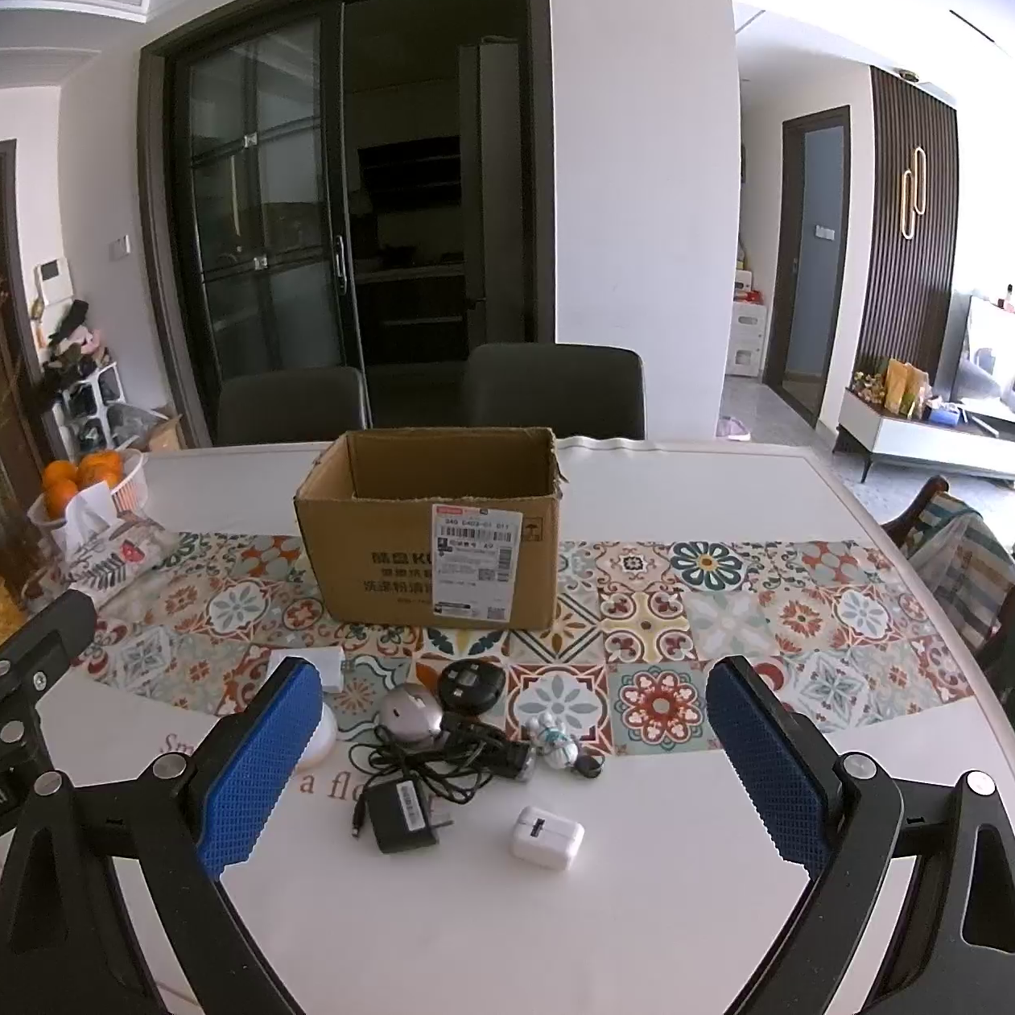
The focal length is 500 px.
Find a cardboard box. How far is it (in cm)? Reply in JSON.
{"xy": [369, 515], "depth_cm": 40.8}
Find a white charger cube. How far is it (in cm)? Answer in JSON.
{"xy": [544, 839], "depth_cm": 27.1}
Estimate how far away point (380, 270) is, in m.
3.092
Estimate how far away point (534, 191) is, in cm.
130.6
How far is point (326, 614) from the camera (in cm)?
50.7
